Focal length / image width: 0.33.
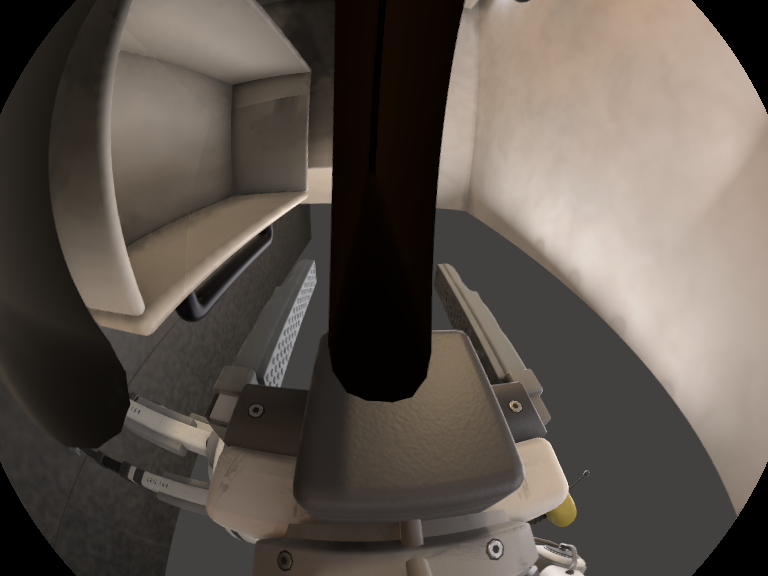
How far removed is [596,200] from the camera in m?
1.231

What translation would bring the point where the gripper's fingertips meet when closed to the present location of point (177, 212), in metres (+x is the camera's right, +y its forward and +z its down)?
(-0.151, -0.026, -0.047)

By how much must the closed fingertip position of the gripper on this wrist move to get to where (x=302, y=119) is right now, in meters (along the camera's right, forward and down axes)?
(-0.073, 0.029, -0.151)

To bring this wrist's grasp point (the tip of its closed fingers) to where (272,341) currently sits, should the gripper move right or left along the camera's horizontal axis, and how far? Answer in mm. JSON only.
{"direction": "left", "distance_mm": 38}

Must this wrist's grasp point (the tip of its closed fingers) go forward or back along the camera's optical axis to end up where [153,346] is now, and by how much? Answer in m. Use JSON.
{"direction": "forward", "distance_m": 0.711}

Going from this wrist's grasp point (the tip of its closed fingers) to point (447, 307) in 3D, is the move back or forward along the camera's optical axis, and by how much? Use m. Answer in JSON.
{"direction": "back", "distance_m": 0.026}

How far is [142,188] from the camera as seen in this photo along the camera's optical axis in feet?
0.328

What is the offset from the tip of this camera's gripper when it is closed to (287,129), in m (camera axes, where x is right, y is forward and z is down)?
(-0.088, 0.032, -0.143)

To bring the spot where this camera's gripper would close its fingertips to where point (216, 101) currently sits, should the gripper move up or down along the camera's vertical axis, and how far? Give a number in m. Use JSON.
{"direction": "up", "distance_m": 0.162}

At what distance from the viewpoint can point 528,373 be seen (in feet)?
0.259

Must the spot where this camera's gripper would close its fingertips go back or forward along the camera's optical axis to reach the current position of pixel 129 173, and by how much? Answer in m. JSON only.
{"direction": "back", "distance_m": 0.083}

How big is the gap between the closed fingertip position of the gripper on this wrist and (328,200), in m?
3.765

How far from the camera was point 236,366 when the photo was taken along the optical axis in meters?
0.076

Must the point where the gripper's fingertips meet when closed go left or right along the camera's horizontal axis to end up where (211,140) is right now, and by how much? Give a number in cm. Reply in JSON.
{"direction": "left", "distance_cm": 15.1}

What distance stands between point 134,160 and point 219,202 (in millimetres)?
113

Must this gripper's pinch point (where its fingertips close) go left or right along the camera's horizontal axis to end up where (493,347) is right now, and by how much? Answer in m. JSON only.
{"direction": "right", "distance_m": 0.049}

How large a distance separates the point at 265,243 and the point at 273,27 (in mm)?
165

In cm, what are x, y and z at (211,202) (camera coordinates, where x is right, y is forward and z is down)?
(-15.9, 18.8, -7.9)

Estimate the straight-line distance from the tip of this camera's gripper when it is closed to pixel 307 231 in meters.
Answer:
4.446

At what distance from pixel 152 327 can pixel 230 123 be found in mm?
243
